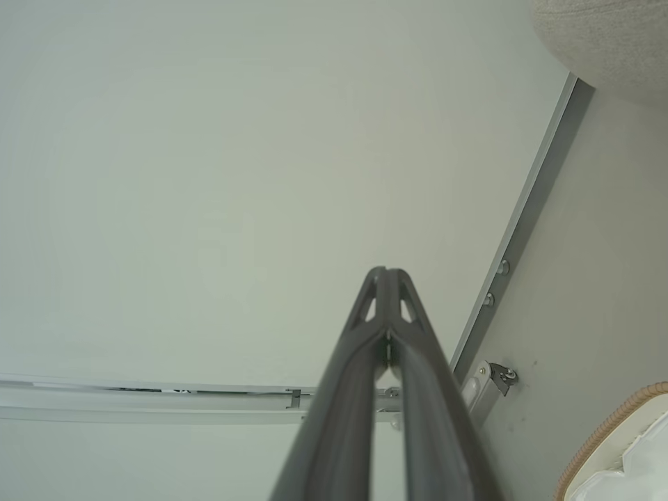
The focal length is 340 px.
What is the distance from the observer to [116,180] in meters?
0.614

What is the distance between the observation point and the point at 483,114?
1.883ft

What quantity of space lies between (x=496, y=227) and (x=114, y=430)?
0.882 meters

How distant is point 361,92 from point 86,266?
60.3cm

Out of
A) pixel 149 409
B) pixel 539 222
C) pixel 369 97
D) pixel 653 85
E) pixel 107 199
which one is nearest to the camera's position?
pixel 653 85

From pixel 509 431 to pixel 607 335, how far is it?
0.356 metres

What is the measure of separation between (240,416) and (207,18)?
2.484 ft

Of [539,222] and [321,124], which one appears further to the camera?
[539,222]

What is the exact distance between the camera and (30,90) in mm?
541

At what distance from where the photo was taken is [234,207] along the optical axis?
652 mm

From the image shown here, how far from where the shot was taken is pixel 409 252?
2.337ft

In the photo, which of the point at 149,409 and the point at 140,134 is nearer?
the point at 140,134

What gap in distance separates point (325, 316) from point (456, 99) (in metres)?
0.525

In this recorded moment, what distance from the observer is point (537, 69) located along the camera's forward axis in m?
0.536

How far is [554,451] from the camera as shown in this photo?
0.586m

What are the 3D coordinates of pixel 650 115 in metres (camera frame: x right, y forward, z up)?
(0.484, 0.455, 0.208)

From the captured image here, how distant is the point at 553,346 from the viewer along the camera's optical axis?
0.618 m

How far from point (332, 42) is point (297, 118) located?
129 millimetres

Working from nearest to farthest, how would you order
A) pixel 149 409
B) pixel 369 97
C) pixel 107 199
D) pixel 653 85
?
pixel 653 85, pixel 369 97, pixel 107 199, pixel 149 409

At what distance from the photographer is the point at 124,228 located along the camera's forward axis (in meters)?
0.659

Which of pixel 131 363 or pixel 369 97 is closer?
pixel 369 97

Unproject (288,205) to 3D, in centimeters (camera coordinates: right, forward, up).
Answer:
(-8.3, 65.5, 8.4)

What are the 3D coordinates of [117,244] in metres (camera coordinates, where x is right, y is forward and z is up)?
(-0.396, 0.674, 0.011)
